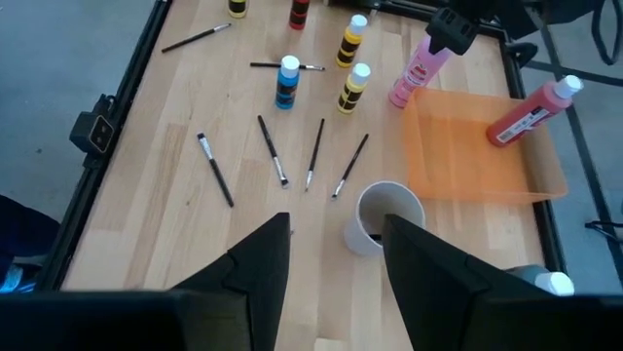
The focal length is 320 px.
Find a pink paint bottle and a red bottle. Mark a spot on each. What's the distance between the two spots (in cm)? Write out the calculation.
Pink paint bottle: at (417, 70), depth ≈ 52.2 cm
Red bottle: at (531, 112), depth ≈ 51.9 cm
Gap in the image plane ≈ 20.1 cm
Depth gap = 52.2 - 51.9 = 0.3 cm
Total distance = √(gap in the image plane² + depth gap²) = √(20.1² + 0.3²) = 20.1 cm
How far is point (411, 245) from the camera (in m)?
0.082
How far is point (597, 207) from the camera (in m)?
1.668
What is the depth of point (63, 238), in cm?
41.9
